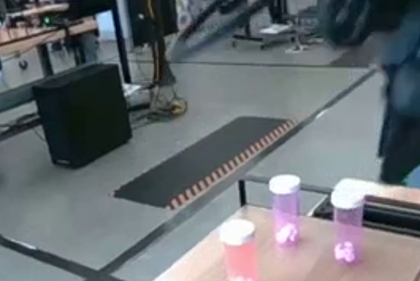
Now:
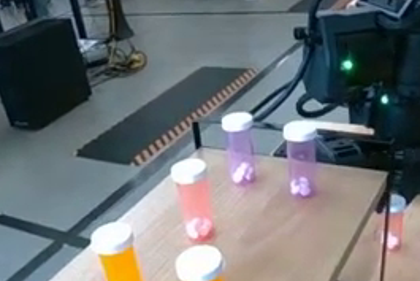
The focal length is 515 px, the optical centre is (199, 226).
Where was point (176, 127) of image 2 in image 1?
[213, 174]
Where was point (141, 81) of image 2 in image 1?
[181, 127]
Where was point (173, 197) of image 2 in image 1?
[218, 255]
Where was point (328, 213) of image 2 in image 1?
[373, 280]
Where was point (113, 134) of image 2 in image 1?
[150, 176]
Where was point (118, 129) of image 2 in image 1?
[155, 172]
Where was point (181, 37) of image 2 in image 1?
[222, 86]
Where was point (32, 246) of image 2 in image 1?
out of view
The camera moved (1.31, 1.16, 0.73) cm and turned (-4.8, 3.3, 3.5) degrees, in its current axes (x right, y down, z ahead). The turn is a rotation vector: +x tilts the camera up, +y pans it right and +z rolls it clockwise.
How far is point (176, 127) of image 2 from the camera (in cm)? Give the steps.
In image 1: (213, 174)
Lens distortion: small
Without the rotation = (213, 174) rotated by (4.8, -3.3, -3.5) degrees = (179, 130)
Parallax in x = 179 - 176 = 3 px, too small to triangulate
Estimated depth ≈ 310.2 cm
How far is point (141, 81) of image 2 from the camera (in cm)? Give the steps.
In image 1: (181, 127)
Lens distortion: small
Without the rotation = (181, 127) rotated by (4.8, -3.3, -3.5) degrees = (143, 83)
Parallax in x = 143 - 141 = 2 px, too small to triangulate
Estimated depth ≈ 387.1 cm
